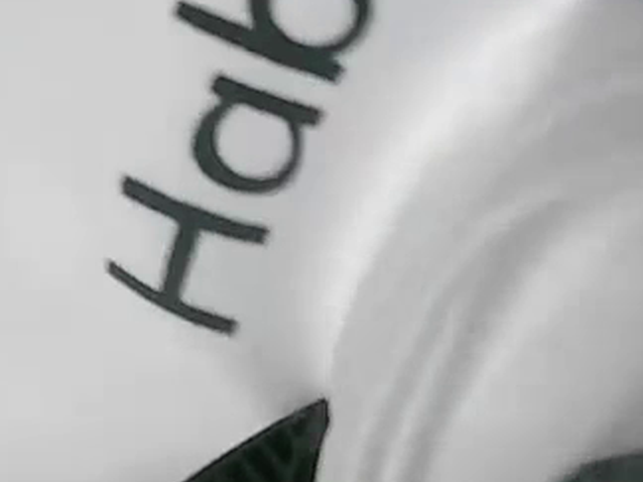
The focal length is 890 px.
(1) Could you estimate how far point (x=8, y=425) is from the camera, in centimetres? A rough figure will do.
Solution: 13
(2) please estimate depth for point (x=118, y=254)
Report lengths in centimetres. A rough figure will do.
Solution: 13
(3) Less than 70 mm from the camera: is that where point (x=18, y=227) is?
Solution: no
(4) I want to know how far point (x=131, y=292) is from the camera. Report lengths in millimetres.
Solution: 129
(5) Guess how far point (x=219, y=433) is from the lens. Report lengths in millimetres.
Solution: 134
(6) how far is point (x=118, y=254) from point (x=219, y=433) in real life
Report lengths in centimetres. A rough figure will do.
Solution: 3
